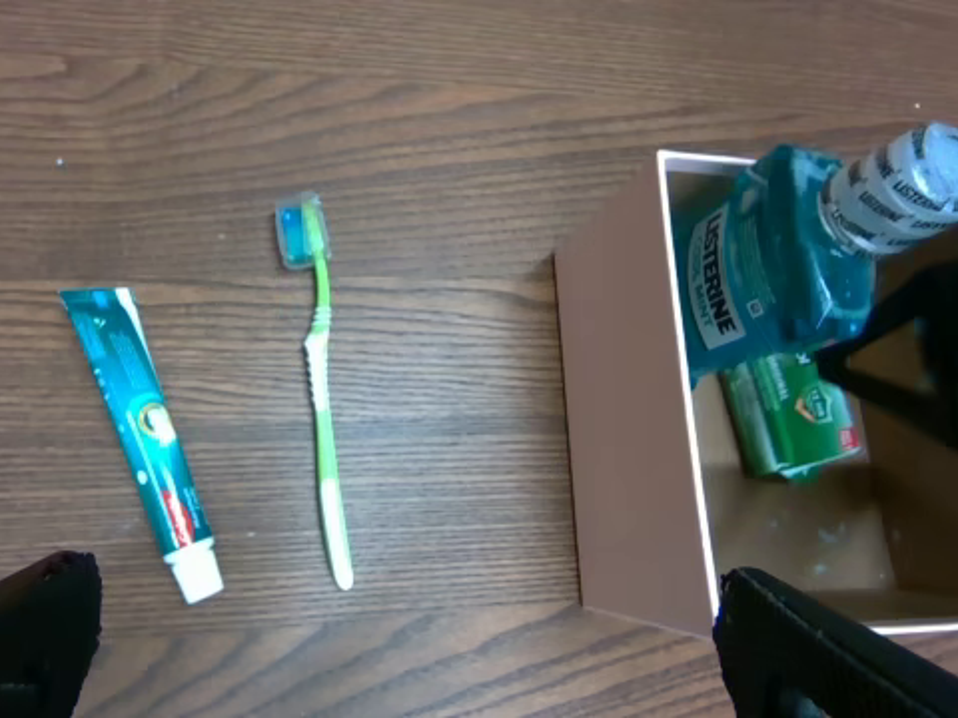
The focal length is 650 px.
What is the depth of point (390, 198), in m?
0.34
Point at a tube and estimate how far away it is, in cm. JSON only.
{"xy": [98, 308], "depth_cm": 28.4}
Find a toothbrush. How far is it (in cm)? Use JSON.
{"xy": [298, 216], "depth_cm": 31.7}
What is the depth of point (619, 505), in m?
0.27
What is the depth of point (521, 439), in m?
0.32
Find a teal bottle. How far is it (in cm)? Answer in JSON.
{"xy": [777, 252], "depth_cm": 22.8}
